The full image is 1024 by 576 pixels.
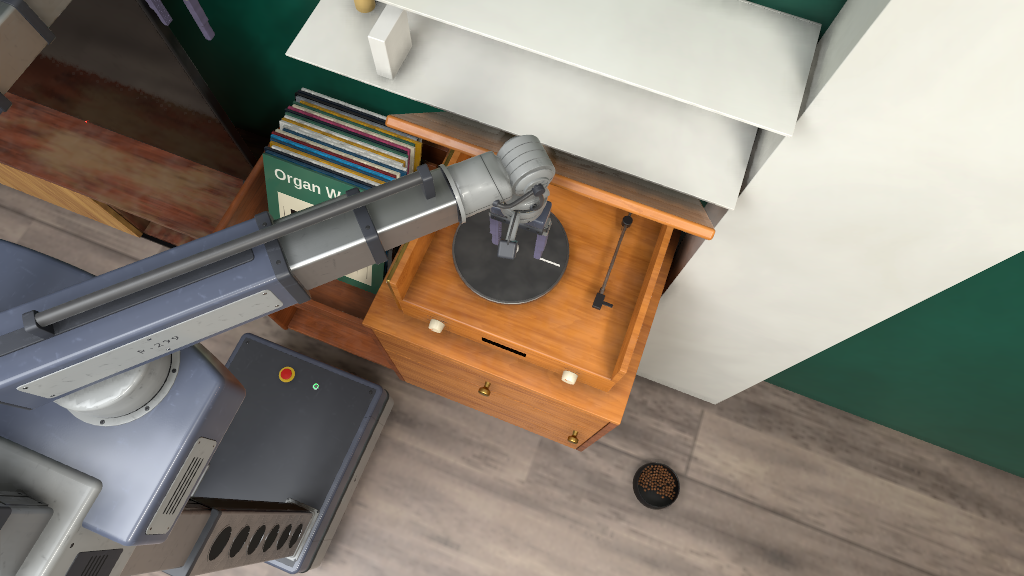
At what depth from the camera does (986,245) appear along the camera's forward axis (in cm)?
90.7

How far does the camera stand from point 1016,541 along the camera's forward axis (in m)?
1.987

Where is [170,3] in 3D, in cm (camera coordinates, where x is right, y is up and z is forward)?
(-79.2, 66.0, 140.8)

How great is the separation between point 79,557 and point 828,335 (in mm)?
1386

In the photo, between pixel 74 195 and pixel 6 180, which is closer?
pixel 74 195

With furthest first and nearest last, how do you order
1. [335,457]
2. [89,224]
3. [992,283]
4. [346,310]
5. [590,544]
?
[89,224], [590,544], [335,457], [346,310], [992,283]

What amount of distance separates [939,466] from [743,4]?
1.936 m

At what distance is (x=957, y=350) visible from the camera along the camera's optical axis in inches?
58.41

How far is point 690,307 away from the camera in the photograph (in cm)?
148.3

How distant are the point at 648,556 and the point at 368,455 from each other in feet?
3.125

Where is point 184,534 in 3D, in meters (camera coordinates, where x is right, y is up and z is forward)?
(-0.556, -0.418, 1.030)

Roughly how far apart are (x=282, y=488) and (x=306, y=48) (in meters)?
1.233

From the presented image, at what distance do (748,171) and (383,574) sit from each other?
5.279 feet

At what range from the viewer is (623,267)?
4.250 ft

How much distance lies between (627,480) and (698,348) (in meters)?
0.581

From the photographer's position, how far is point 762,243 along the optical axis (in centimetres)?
112.1

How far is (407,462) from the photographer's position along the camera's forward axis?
2.015 m

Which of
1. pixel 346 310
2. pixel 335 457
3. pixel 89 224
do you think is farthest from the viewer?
pixel 89 224

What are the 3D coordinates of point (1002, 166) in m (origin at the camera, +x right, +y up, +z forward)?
(0.621, 0.154, 0.768)

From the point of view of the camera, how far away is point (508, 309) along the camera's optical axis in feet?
4.115

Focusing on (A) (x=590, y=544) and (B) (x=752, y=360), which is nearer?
(B) (x=752, y=360)

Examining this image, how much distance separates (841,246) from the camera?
104.1 cm

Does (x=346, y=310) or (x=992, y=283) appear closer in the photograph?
(x=992, y=283)
